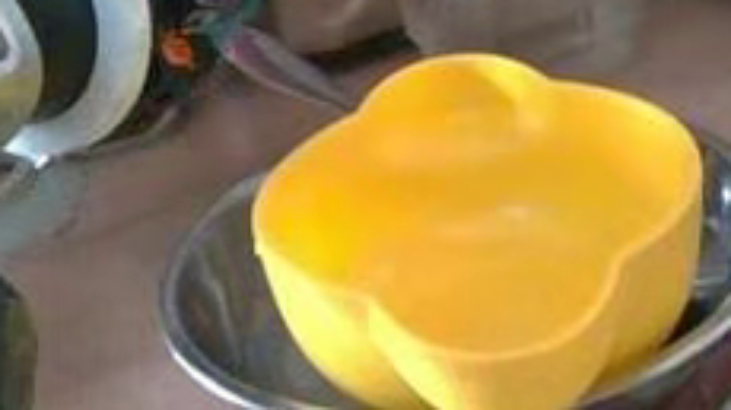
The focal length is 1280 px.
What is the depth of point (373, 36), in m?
0.53
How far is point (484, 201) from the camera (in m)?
0.36
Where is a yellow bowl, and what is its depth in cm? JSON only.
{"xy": [475, 243], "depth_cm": 35.2}
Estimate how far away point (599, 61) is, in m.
0.48
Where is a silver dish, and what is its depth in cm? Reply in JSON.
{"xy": [220, 316], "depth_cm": 36.0}
